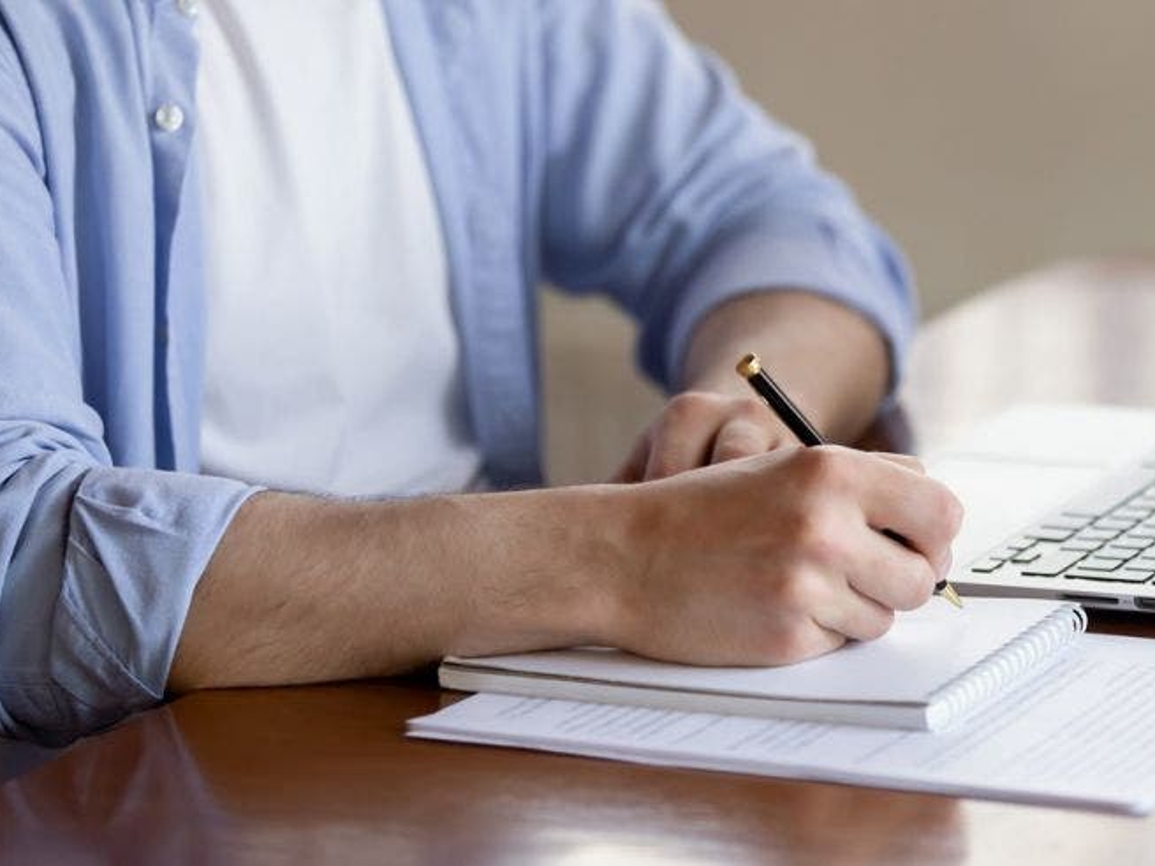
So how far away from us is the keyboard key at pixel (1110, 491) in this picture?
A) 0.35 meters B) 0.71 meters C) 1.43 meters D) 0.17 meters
C
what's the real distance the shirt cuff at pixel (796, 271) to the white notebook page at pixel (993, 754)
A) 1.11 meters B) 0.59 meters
B
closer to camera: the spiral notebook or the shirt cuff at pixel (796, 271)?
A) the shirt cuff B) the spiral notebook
B
